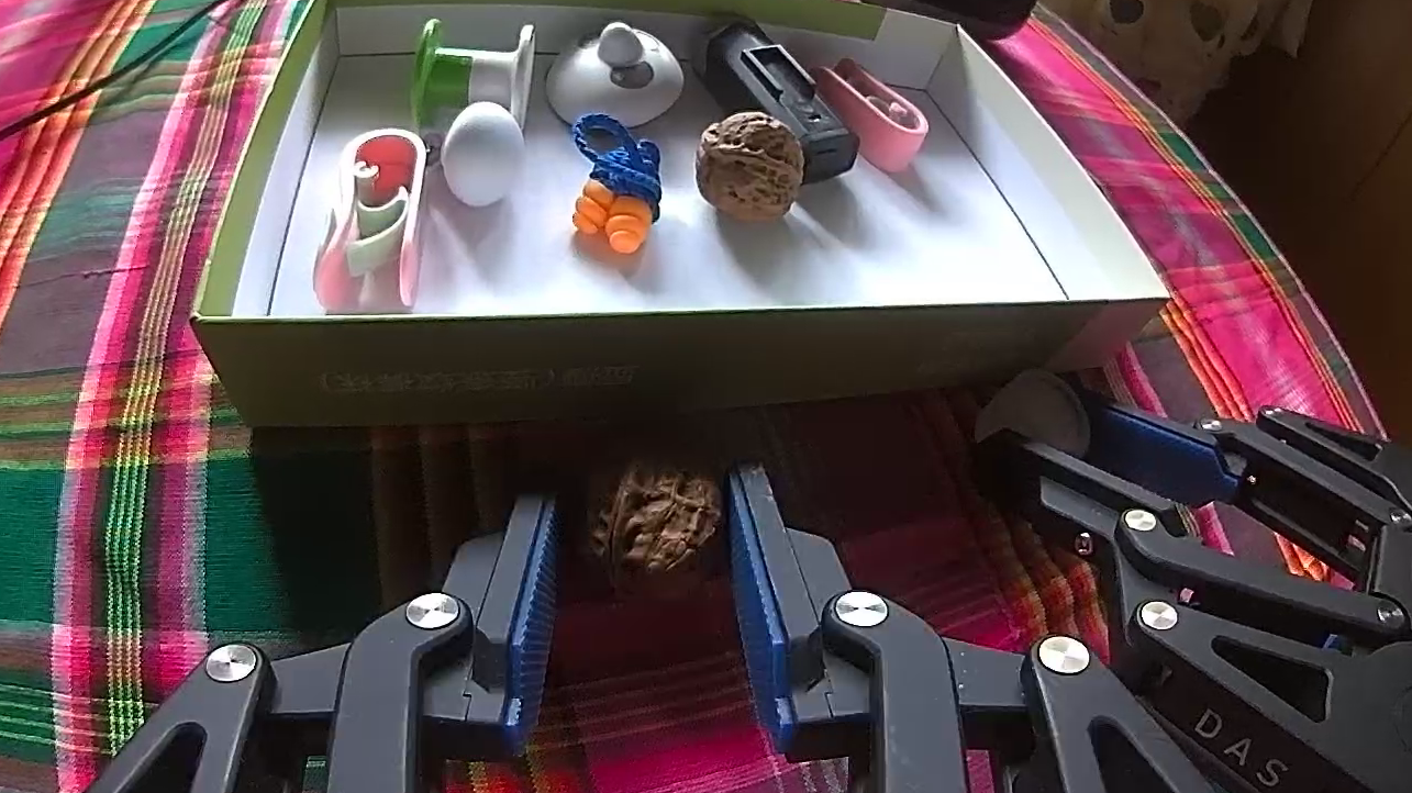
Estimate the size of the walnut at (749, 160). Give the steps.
Real span ~ 2.8 cm
Edges: (749, 112), (749, 220)
Apparent span = 220 - 112 = 108 px
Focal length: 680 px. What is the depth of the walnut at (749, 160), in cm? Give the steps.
Depth = focal length * real span / apparent span = 680 * 2.8 / 108 = 17.6 cm
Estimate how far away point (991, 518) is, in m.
0.14
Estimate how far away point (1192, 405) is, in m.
0.18
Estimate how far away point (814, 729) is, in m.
0.06
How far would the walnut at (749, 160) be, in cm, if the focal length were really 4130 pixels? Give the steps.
Depth = focal length * real span / apparent span = 4130 * 2.8 / 108 = 107.1 cm
